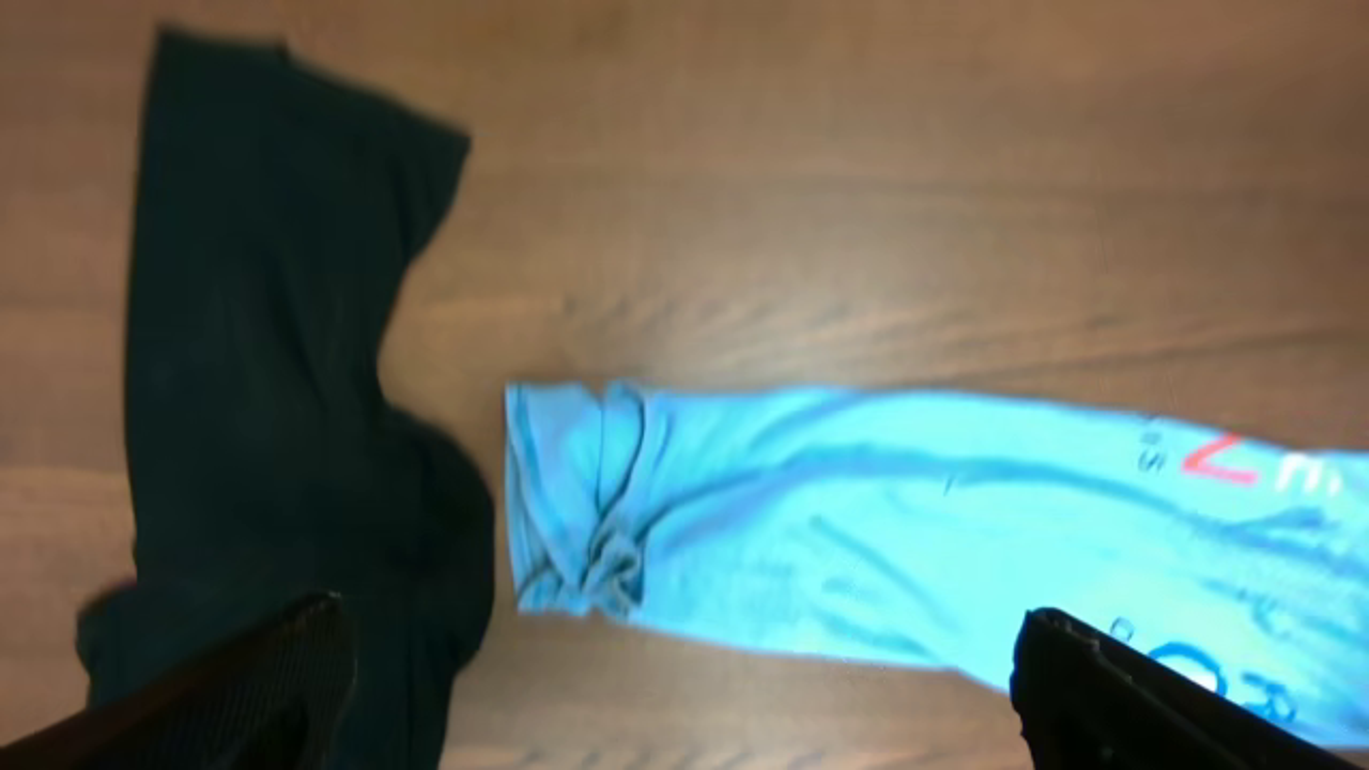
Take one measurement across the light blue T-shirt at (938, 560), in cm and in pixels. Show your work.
Real span ≈ 17.6 cm
Opposite edges: (921, 665), (966, 395)
Apparent span = sqrt((966 - 921)^2 + (665 - 395)^2) = 274 px
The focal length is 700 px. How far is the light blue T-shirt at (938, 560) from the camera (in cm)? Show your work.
Distance = focal length * real span / apparent span = 700 * 17.6 / 274 = 45.0 cm
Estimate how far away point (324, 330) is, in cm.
41.1
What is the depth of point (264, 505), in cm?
41.8
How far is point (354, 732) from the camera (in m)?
0.407
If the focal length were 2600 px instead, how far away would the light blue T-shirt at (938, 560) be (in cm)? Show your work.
Distance = focal length * real span / apparent span = 2600 * 17.6 / 274 = 167.0 cm
